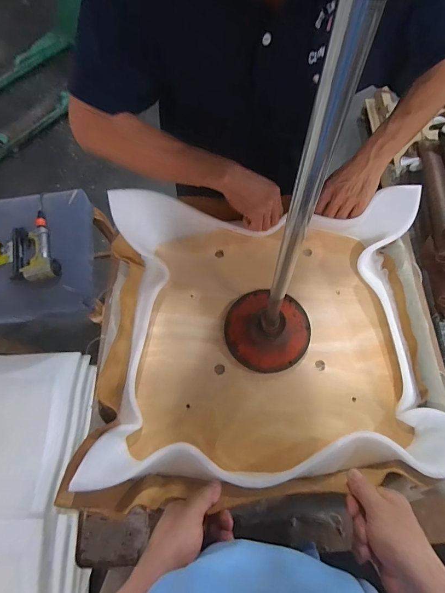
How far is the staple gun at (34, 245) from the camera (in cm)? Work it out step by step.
Edges: (38, 211), (38, 282)
True size ~ 22.1 cm
Size in the image = 282 - 211 = 71 px
Focal length ~ 330 px
Distance = focal length * true size / size in the image = 330 * 22.1 / 71 = 102.7 cm
